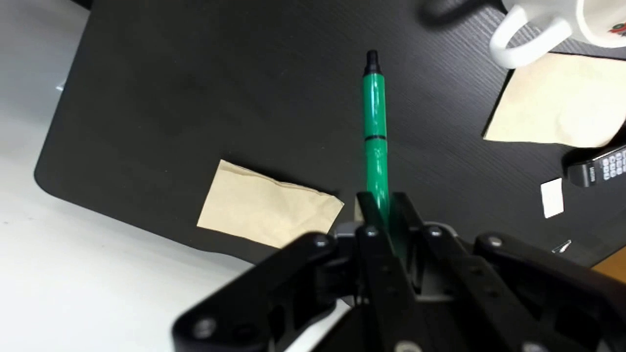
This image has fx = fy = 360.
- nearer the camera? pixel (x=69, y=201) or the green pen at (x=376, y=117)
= green pen at (x=376, y=117)
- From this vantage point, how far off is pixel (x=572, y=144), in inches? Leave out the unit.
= 17.8
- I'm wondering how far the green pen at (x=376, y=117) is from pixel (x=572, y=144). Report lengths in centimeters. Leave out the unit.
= 40.5
